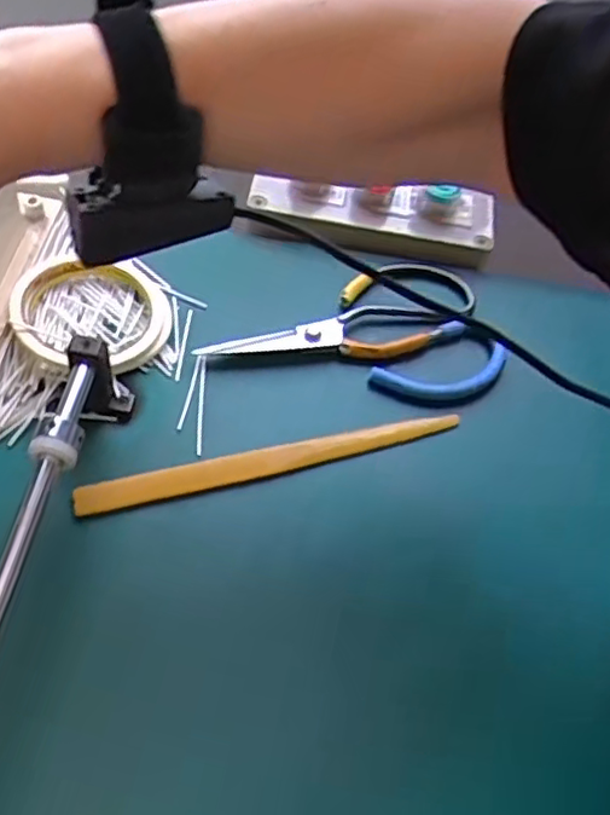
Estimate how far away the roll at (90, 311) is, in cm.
46.0
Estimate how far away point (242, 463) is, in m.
0.42
